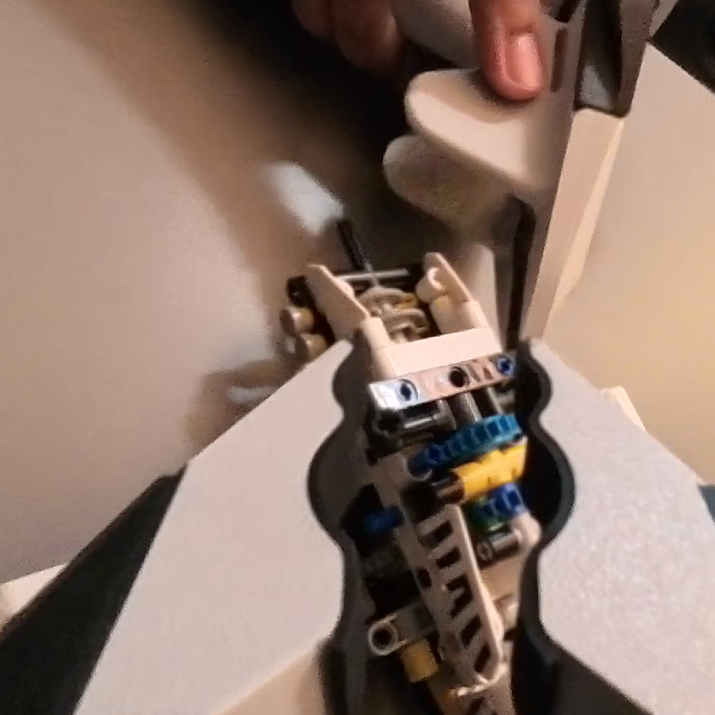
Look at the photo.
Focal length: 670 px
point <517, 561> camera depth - 16 cm
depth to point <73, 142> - 20 cm
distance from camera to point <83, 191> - 20 cm
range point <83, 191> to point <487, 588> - 15 cm
